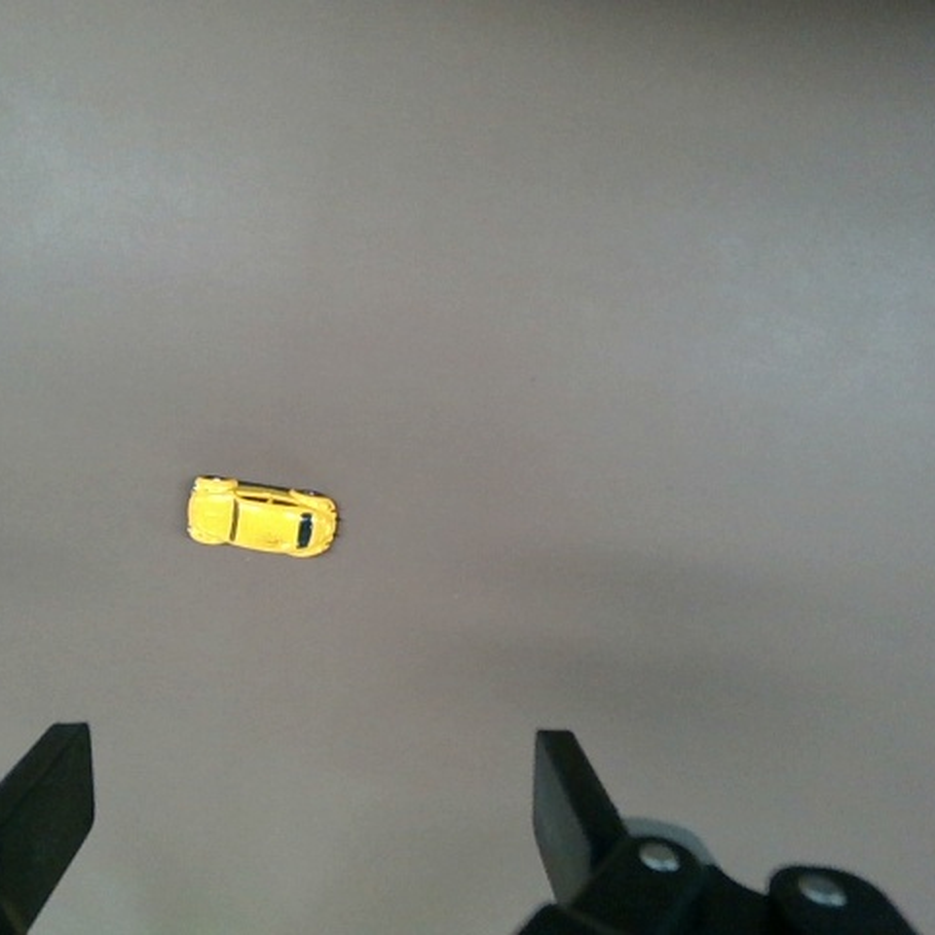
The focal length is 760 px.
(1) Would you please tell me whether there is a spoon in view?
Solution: No, there isn't.
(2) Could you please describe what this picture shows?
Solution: A small yellow toy car sits on a plain grey surface, with the black fingers of a gripper visible along the bottom edge.
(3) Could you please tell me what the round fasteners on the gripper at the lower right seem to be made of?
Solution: Metal, it seems.
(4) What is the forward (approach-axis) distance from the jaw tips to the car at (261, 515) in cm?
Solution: 35.8 cm in the pointing direction.
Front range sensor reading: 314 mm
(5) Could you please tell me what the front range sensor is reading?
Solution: The front range sensor is reading 314 mm.
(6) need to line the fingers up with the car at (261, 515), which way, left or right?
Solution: left
